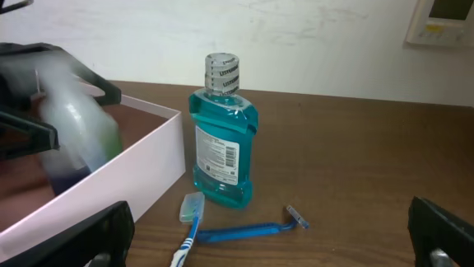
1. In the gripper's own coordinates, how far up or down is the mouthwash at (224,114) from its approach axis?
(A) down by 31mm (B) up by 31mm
A
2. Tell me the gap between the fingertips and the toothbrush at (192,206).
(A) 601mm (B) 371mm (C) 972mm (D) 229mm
D
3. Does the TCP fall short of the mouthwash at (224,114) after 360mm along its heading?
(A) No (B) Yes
A
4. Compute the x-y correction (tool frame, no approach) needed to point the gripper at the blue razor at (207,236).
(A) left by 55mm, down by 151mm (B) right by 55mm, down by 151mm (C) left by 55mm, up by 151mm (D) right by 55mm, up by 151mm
A
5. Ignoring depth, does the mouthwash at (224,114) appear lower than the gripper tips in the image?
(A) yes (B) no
B
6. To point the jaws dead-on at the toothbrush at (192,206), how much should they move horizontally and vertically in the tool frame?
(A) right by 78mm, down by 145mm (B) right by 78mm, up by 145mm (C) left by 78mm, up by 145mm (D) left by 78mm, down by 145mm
D
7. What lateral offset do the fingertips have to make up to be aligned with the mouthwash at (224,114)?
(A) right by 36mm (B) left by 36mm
B
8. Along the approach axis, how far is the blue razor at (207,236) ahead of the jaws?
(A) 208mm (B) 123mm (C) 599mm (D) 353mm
B
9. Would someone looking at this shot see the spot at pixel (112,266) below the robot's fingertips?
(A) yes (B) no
A
